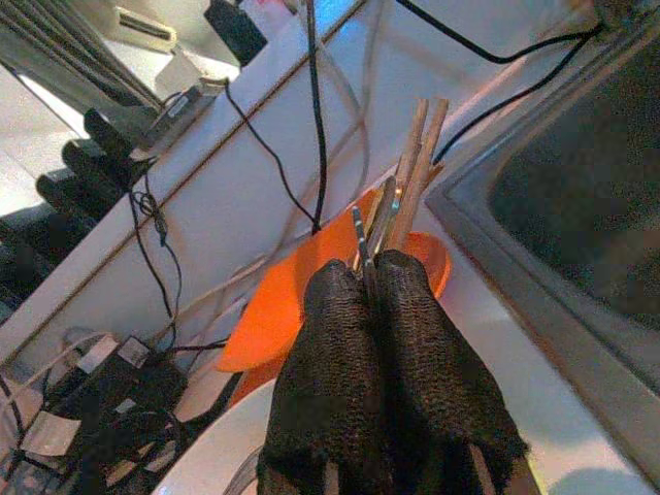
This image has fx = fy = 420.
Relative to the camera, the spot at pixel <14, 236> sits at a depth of 56.7 cm.
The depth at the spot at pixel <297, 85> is 45.8 cm.
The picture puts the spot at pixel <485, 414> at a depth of 5.8 cm.
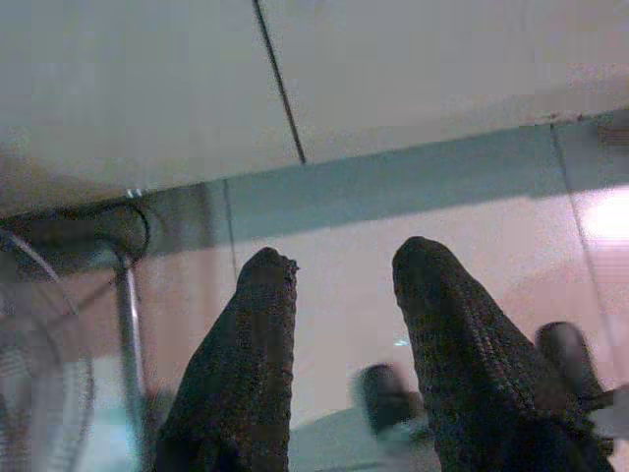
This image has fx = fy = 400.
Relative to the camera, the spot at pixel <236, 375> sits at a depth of 6.2 cm.
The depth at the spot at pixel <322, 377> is 61.7 cm.
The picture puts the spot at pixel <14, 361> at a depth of 48.3 cm.
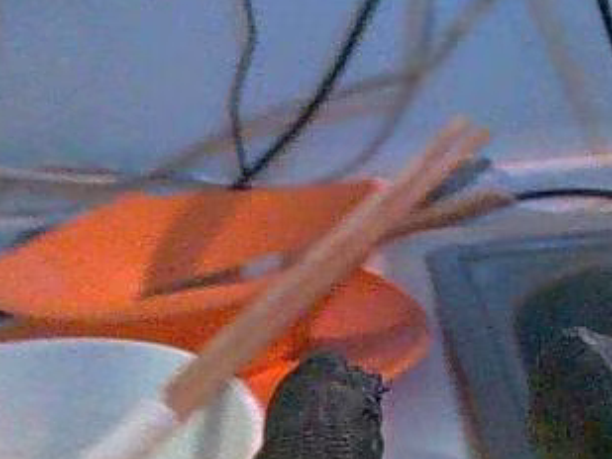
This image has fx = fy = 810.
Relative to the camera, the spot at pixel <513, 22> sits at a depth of 51.8 cm.
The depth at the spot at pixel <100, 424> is 21.5 cm.
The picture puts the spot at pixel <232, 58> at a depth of 53.0 cm.
